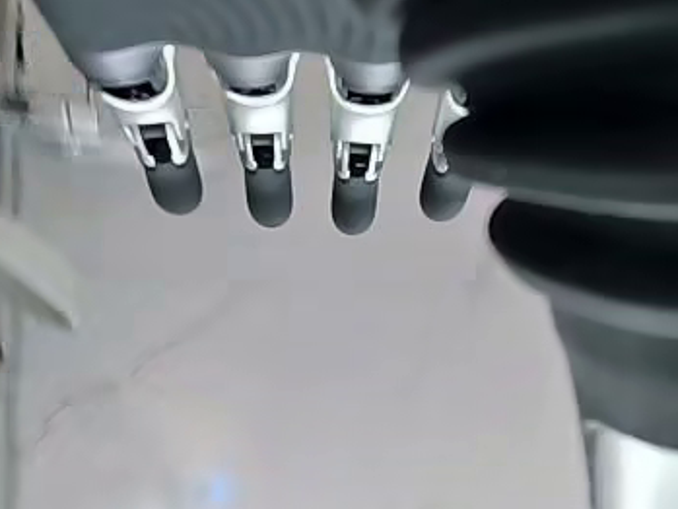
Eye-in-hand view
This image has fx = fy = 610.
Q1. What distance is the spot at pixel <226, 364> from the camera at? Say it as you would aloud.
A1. thirty-two inches

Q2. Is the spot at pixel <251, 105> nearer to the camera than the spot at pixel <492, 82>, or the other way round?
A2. the spot at pixel <492, 82>

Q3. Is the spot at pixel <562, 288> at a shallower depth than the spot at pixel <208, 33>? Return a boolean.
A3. true

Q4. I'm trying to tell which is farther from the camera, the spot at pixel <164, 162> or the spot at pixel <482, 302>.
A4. the spot at pixel <482, 302>

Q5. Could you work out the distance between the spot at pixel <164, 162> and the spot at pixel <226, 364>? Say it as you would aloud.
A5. twenty-seven inches

